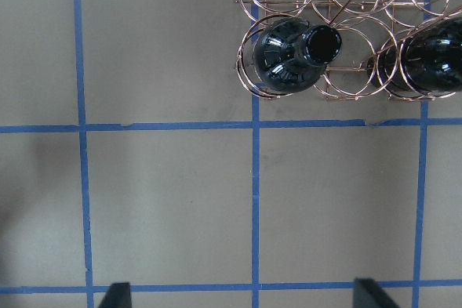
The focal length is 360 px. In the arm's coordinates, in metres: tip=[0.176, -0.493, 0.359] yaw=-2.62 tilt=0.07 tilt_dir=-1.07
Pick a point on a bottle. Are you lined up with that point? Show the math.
Bottle: pixel (290, 70)
Going straight down, the gripper lands at: (221, 184)
Offset right in the picture ~ 0.062 m
Offset up in the picture ~ 0.126 m
Picture right, in the arm's axes = (cos(yaw), sin(yaw)) = (cos(-2.62), sin(-2.62)) = (-0.867, -0.498)
Picture up, in the arm's axes = (-sin(yaw), cos(yaw)) = (0.498, -0.867)
Move = offset right * picture right + offset up * picture up = 0.062 * (-0.867, -0.498) + 0.126 * (0.498, -0.867) = (0.009, -0.140) m
New position = tip + move = (0.176, -0.493) + (0.009, -0.140) = (0.185, -0.633) m
Length of the move = sqrt(0.009**2 + (-0.140)**2) = 0.140 m
Lined up (within 0.02 m)? 0.140 >= 0.02, so no
